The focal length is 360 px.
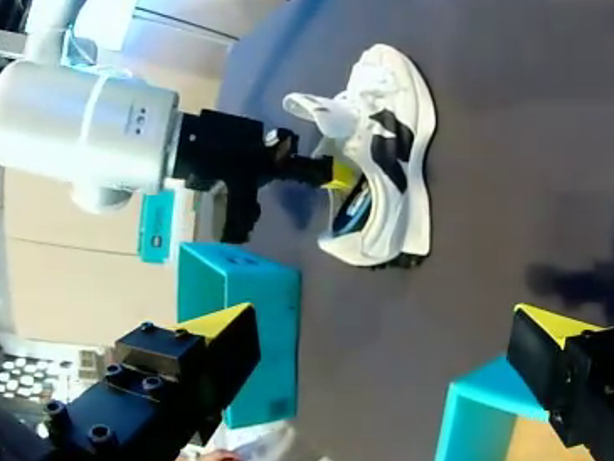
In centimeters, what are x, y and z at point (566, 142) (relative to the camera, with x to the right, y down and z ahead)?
(24.1, -7.8, 26.2)

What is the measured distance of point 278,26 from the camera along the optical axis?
814 mm

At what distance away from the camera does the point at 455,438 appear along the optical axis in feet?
0.71

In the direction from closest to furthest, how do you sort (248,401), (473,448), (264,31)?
(473,448)
(248,401)
(264,31)

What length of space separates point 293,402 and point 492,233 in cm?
50.3

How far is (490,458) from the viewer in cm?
26.5

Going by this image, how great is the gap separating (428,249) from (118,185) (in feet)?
1.09

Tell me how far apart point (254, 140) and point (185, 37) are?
2.21 metres

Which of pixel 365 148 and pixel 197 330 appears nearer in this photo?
pixel 197 330

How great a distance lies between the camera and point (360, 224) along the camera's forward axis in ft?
1.25

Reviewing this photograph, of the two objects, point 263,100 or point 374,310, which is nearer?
point 374,310

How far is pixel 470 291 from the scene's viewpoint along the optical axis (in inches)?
13.85

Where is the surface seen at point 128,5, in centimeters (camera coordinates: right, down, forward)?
(-104.1, -111.3, 146.2)

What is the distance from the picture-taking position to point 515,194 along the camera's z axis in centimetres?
31.0

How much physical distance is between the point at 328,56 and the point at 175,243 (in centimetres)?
150.7

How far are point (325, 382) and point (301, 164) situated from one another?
1.285 ft

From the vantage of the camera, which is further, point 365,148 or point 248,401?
point 248,401

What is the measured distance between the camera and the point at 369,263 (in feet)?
1.27

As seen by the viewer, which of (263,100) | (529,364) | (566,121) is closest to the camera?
(529,364)

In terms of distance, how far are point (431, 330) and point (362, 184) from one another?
0.629 ft

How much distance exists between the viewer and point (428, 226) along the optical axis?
39.5 centimetres

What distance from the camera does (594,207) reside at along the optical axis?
24.0 centimetres

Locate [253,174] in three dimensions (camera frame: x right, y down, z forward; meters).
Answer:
(-0.048, -0.048, 0.310)
